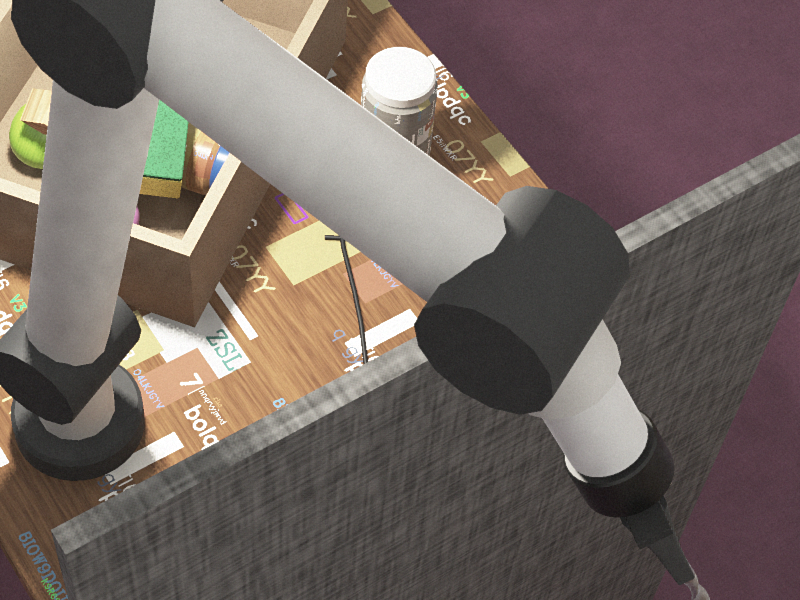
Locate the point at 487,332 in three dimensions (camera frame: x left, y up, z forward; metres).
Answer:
(-0.048, -0.018, 0.947)

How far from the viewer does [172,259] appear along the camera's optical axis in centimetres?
156.0

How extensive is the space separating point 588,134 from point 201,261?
1136 millimetres

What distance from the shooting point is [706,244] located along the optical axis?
4.231ft

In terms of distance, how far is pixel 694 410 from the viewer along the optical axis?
1.578 m

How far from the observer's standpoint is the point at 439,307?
0.954 meters

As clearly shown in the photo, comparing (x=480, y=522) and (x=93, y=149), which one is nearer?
(x=93, y=149)

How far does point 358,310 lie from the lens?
5.451 feet

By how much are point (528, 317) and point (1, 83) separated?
956 millimetres

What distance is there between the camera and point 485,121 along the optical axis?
1.808 meters

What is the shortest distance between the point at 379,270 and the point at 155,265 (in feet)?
0.774

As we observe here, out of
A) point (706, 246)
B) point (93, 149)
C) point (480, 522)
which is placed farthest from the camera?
point (480, 522)

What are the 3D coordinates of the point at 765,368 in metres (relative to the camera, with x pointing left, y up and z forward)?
(-0.510, -0.096, 2.386)

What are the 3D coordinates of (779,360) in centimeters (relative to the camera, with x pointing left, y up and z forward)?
(-53.2, -8.5, 239.5)

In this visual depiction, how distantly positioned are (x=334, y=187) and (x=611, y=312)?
0.367 meters

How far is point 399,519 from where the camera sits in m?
1.350

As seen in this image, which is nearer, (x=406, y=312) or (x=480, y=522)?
(x=480, y=522)

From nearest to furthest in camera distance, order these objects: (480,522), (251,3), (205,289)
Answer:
(480,522), (205,289), (251,3)

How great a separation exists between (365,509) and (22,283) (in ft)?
1.743

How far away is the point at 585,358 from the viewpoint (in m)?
0.994

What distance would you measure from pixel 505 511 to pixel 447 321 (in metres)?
0.554

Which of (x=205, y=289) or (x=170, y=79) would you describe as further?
(x=205, y=289)

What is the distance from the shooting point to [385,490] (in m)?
1.288
